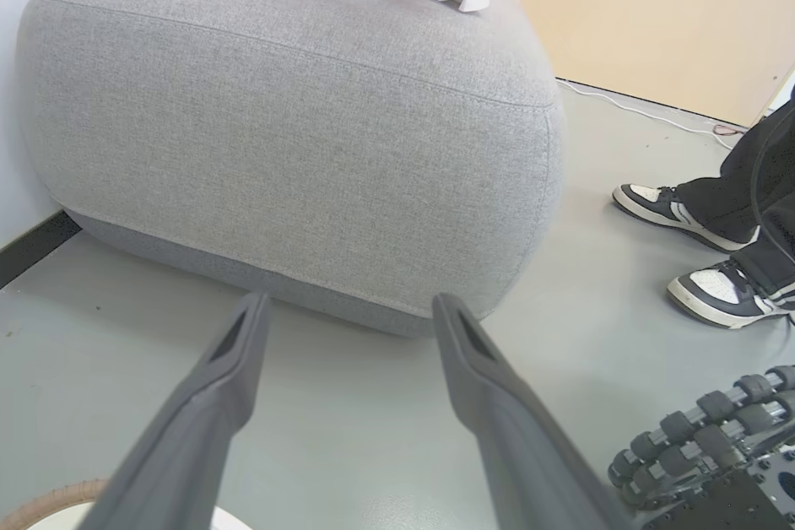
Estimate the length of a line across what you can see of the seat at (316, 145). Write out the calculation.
Real size: about 50.1 cm
Endpoints: (20, 111), (560, 173)
Size in the image = sqrt((560 - 20)^2 + (173 - 111)^2) = 544 px
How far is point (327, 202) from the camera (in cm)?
35.4
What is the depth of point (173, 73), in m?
0.34
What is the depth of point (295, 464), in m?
0.39
